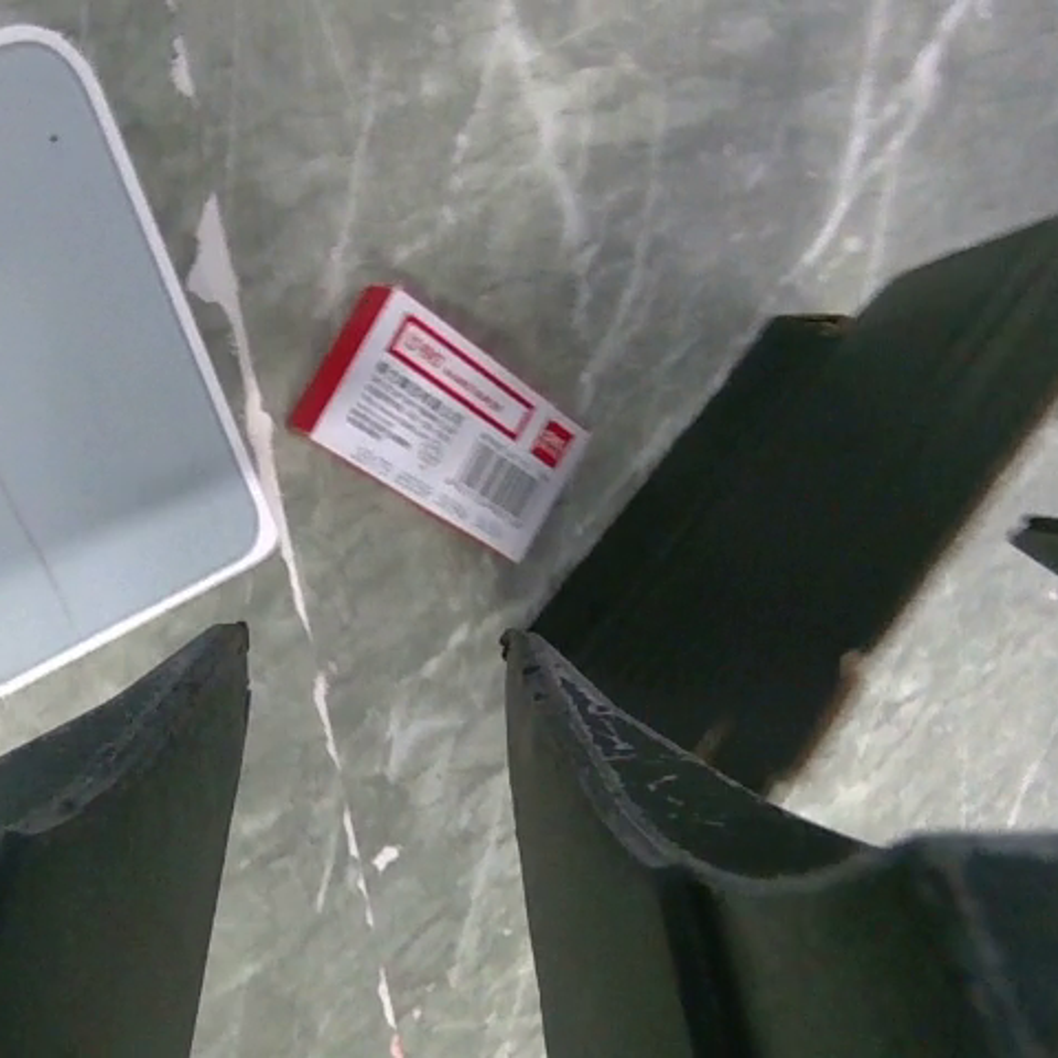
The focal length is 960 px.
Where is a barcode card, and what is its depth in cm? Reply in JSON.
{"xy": [419, 408], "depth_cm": 21.5}
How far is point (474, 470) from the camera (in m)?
0.227
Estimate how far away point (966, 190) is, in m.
0.314
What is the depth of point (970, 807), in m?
0.435
